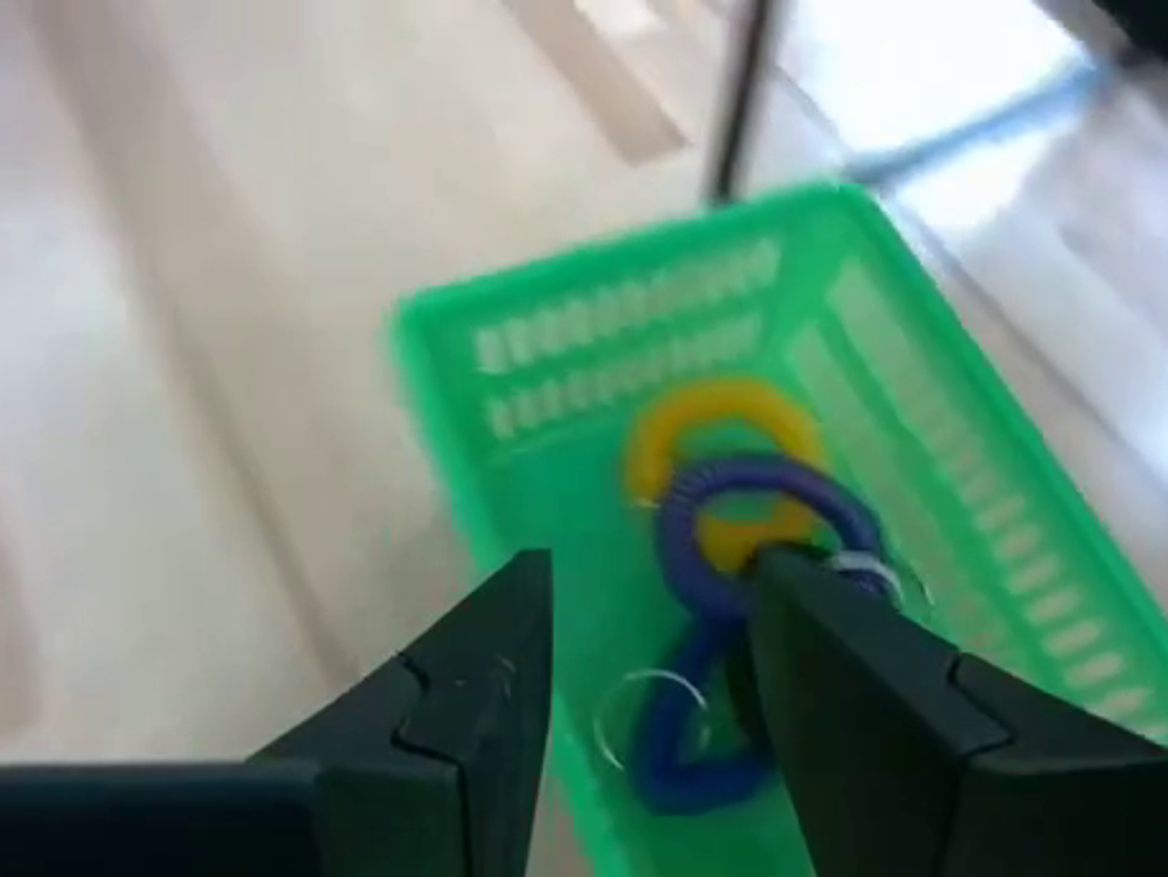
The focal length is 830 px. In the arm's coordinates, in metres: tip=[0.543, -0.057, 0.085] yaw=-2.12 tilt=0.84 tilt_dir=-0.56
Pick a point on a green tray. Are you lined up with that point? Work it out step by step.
Green tray: at (541, 332)
Where the gripper would land if lowered vertically: (636, 718)
Error right in the image ≈ -0.021 m
Error up in the image ≈ 0.078 m
Image right, in the arm's axes = (cos(yaw), sin(yaw)) = (cos(-2.12), sin(-2.12)) = (-0.522, -0.853)
Image up, in the arm's axes = (-sin(yaw), cos(yaw)) = (0.853, -0.522)
Move = error right * image right + error up * image up = -0.021 * (-0.522, -0.853) + 0.078 * (0.853, -0.522) = (0.077, -0.023) m
Target = tip + move = (0.543, -0.057) + (0.077, -0.023) = (0.620, -0.080) m
Distance to move = sqrt(0.077^2 + (-0.023)^2) = 0.080 m
Lined up (within 0.02 m)? 0.080 >= 0.02, so no
